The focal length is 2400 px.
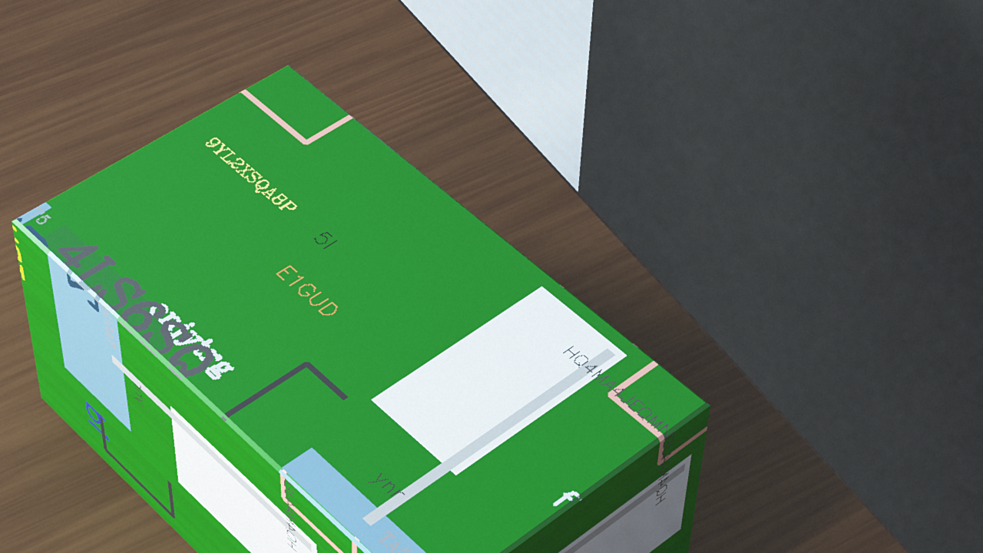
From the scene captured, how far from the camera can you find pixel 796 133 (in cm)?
118.3

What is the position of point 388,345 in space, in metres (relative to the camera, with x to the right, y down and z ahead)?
(-0.022, 0.015, 0.511)

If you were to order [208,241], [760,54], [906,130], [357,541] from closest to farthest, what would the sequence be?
1. [357,541]
2. [208,241]
3. [906,130]
4. [760,54]

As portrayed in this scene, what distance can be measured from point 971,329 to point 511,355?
0.646 meters

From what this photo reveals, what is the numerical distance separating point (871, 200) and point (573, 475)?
684 millimetres

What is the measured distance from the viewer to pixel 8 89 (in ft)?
2.140

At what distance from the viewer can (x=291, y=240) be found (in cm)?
53.1

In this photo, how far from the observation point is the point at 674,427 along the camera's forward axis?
0.498 meters

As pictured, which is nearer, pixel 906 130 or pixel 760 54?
pixel 906 130

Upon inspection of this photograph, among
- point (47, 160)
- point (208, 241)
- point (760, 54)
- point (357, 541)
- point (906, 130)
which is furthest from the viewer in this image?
point (760, 54)

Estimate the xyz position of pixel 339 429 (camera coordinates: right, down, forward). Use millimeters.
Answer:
(-31, 32, 495)

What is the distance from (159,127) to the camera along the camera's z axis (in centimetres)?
64.4

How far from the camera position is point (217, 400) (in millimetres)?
499

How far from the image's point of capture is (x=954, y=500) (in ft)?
3.901

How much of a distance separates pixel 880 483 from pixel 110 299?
78.8cm

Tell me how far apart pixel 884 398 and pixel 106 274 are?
2.443 ft

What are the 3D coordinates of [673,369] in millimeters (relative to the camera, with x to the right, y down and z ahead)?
(45, 23, 591)

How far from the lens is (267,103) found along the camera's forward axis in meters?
0.561

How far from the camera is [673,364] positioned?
0.592 metres

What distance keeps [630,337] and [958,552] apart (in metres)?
0.652

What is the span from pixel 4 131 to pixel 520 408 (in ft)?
0.678

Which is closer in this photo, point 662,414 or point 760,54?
point 662,414
